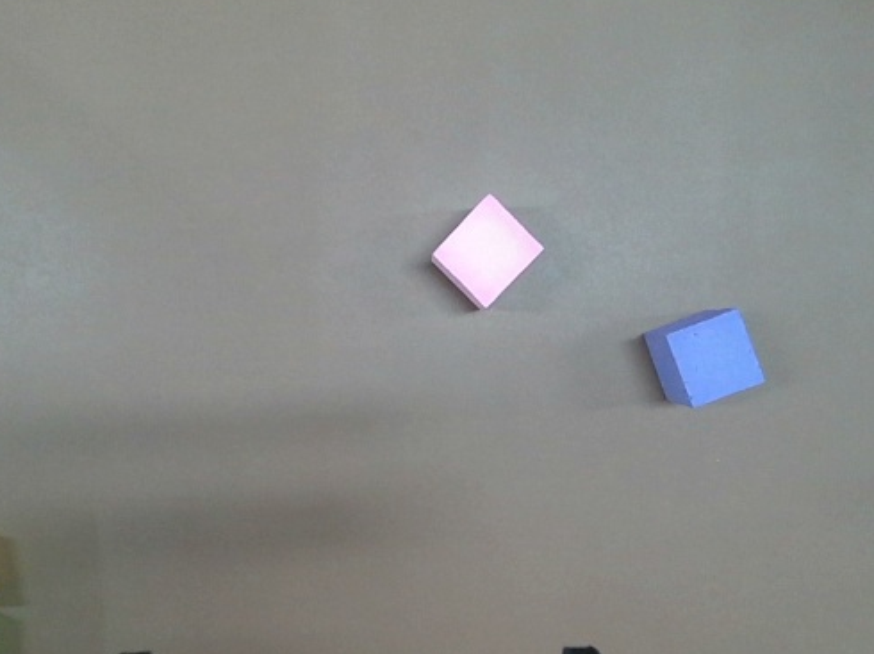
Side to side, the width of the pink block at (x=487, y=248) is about 65 millimeters.
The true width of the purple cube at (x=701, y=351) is 71 millimeters.
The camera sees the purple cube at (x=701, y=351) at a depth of 524 millimeters.
